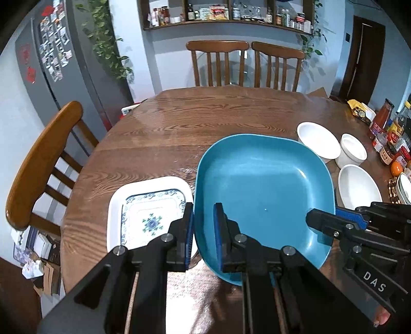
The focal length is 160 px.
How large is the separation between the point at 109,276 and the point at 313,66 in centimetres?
172.8

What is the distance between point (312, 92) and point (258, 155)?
165.4 centimetres

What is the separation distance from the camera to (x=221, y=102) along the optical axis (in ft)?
1.53

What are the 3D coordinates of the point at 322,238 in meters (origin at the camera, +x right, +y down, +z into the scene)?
(0.103, 0.063, 0.102)

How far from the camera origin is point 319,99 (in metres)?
0.51

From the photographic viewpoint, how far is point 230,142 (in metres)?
0.15

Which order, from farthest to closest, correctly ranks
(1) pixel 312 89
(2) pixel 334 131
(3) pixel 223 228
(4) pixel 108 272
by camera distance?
(1) pixel 312 89, (2) pixel 334 131, (3) pixel 223 228, (4) pixel 108 272

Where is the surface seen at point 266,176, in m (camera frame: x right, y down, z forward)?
(0.060, 0.009, 0.149)

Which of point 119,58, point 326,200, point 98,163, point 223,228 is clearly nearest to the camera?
point 223,228

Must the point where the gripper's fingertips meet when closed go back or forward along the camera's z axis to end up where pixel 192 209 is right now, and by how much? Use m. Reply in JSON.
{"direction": "back", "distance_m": 0.020}

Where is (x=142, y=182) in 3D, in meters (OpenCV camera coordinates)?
(-0.113, 0.026, 0.265)

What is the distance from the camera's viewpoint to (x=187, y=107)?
0.46 m

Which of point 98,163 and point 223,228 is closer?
point 223,228

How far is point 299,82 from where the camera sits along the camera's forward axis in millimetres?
1163

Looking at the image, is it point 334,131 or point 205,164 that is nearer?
point 205,164

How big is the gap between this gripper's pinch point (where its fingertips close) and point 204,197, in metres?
0.01

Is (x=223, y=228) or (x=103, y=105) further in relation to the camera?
(x=103, y=105)

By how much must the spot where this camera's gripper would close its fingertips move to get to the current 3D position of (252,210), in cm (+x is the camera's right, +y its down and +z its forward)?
(4.2, 0.3, 0.4)

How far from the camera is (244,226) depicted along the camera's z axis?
0.418ft

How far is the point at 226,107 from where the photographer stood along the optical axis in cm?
44.7

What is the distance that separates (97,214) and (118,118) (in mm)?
1150

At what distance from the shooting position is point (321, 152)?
1.012ft

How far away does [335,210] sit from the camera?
0.333ft

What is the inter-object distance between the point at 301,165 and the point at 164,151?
281 mm

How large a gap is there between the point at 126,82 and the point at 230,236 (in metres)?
1.50

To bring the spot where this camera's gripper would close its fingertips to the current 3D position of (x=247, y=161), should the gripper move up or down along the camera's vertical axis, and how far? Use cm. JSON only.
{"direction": "up", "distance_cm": 4.1}

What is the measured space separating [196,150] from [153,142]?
0.373 ft
